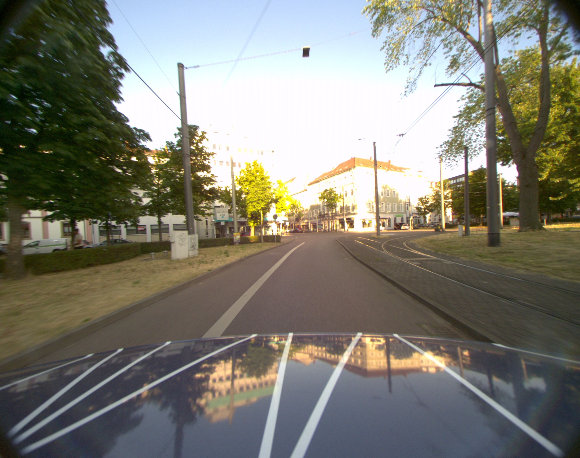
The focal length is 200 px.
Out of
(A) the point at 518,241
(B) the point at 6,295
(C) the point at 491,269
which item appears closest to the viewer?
(B) the point at 6,295

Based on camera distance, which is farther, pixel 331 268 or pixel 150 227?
pixel 150 227

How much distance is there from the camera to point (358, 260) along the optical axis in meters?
9.46

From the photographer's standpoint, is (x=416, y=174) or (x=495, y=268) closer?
(x=495, y=268)

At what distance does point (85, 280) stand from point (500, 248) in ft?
51.9

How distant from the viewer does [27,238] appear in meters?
26.6

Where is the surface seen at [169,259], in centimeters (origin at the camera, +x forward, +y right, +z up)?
(1058, -629, -149)

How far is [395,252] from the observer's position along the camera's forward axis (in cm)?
1170

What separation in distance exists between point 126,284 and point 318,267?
6.67m

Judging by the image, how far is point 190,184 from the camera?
1178 cm

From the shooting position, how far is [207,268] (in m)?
8.29

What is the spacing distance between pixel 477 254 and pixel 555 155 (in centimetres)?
2629

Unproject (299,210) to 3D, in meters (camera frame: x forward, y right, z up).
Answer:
(71.85, 2.87, 7.24)

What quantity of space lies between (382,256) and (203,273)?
8534mm

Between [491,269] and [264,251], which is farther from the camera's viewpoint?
[264,251]

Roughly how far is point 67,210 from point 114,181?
1126 cm

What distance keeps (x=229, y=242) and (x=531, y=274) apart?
18.0 meters

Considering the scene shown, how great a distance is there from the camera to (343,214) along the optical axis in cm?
5856

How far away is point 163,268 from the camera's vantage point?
26.7 feet

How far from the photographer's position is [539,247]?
7.87 m

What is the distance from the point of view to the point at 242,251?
13883 millimetres

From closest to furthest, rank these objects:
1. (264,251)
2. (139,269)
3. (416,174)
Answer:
(139,269), (264,251), (416,174)

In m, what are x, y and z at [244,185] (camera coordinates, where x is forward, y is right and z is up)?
(25.99, -5.92, 5.85)
